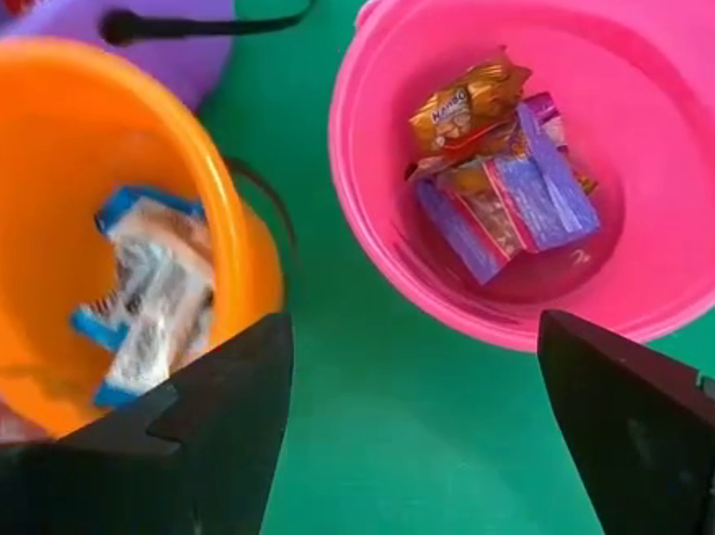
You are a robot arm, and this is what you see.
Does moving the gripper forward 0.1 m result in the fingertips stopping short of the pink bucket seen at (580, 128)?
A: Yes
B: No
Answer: A
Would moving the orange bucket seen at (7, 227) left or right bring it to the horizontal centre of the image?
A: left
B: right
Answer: B
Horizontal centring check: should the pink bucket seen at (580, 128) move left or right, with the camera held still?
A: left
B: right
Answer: A
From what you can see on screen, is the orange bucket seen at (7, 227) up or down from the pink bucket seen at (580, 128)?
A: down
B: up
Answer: A
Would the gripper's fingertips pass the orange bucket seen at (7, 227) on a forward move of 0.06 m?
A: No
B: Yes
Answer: A
